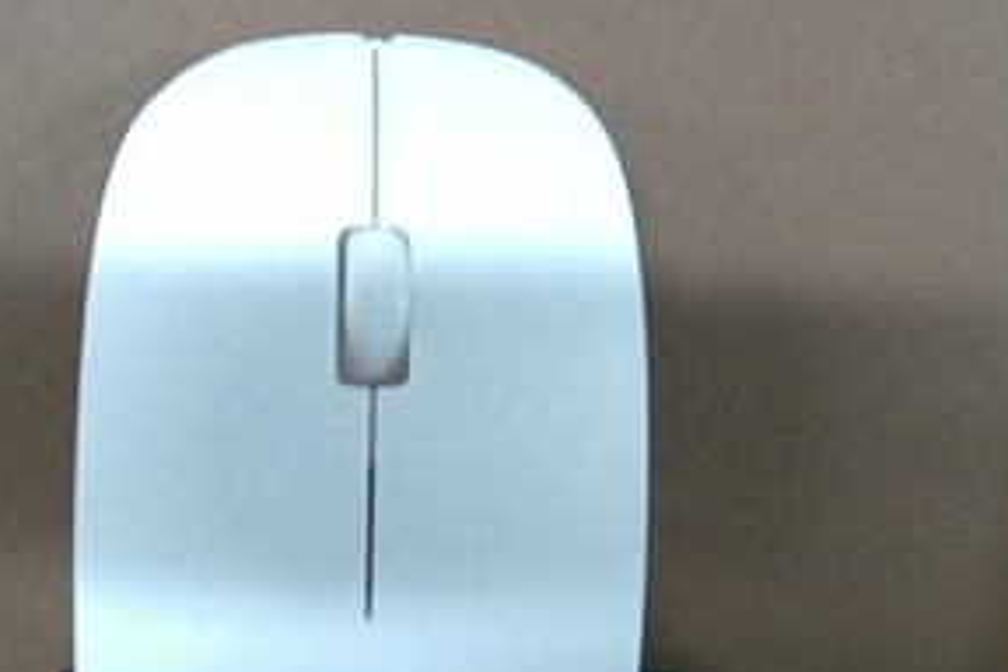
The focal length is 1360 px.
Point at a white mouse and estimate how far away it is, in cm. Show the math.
Location: (362, 495)
Edges: (75, 535), (645, 535)
Apparent size = 645 - 75 = 570 px
True size: about 5.5 cm
Depth = focal length * true size / apparent size = 1360 * 5.5 / 570 = 13.1 cm
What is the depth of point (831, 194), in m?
0.162
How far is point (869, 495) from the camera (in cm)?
16.6
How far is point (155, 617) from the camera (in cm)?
13.0
